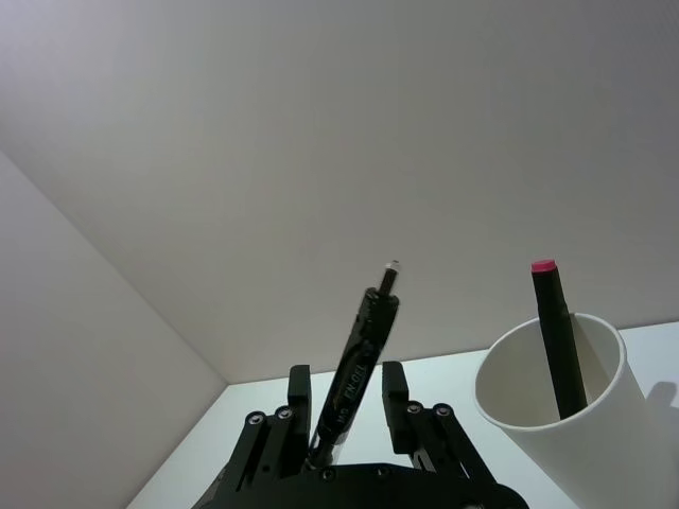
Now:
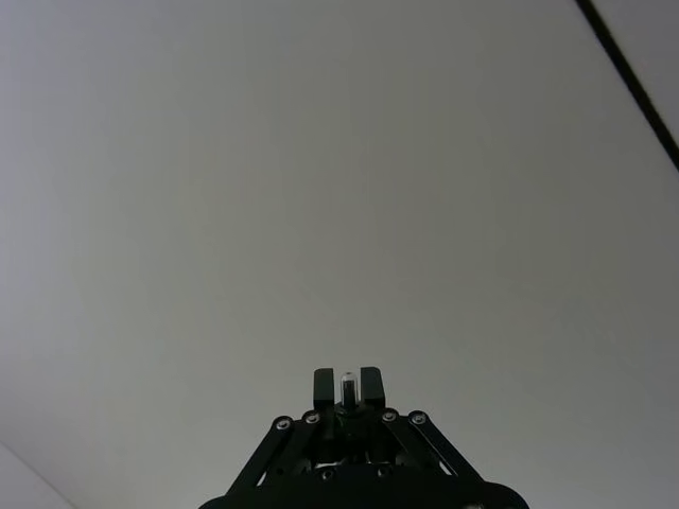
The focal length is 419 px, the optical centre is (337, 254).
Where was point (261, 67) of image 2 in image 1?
out of view
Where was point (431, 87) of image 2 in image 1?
out of view
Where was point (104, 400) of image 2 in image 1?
[233, 231]
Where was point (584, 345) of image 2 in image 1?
out of view
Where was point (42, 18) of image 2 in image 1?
out of view
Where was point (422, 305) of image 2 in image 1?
[565, 92]
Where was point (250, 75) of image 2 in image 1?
out of view
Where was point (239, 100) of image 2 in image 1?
out of view
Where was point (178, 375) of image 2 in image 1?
[310, 197]
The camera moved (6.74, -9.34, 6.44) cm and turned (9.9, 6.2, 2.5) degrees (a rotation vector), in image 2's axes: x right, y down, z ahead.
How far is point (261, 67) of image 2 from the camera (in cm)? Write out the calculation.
Same point in image 1: out of view, so can't triangulate
Depth by eye ≈ 20.4 cm
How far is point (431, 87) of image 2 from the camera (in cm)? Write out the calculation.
Same point in image 1: out of view, so can't triangulate
Depth by eye ≈ 18.2 cm
